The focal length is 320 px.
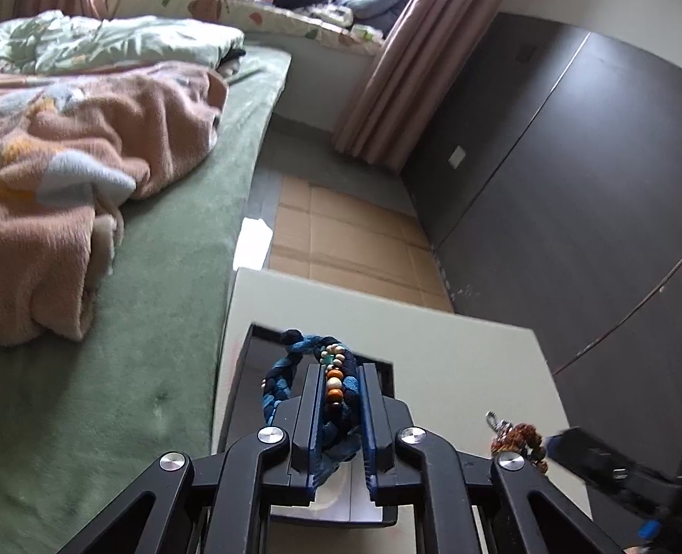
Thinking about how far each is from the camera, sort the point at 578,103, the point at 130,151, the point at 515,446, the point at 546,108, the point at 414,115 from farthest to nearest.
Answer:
the point at 414,115 > the point at 546,108 > the point at 578,103 > the point at 130,151 > the point at 515,446

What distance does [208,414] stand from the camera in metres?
0.200

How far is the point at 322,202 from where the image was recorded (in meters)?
1.294

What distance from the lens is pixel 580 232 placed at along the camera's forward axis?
699mm

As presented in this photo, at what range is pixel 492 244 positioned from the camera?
1.030m

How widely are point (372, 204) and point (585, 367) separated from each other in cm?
110.8

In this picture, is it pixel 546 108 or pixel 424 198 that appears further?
pixel 424 198

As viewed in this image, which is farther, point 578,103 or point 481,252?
point 481,252

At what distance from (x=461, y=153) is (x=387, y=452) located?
1.463 m

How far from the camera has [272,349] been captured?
209 mm

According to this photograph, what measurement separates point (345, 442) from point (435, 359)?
245 millimetres

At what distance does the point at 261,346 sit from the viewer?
0.680ft

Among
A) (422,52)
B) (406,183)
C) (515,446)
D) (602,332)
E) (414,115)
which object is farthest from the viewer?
(406,183)

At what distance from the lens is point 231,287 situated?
0.290 meters

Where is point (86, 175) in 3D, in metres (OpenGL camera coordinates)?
(-0.210, 0.087, -0.196)

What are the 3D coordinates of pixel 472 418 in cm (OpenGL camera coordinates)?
(13.7, -14.5, -29.0)

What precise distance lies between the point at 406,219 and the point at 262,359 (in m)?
1.365

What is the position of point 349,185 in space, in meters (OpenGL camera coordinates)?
(0.040, 0.436, -1.490)

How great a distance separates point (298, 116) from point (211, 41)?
1056mm

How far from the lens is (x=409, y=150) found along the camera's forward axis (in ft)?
5.409

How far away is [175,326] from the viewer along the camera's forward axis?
0.759ft

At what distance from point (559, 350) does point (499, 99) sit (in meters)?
1.026

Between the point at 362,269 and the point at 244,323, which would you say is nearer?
the point at 244,323
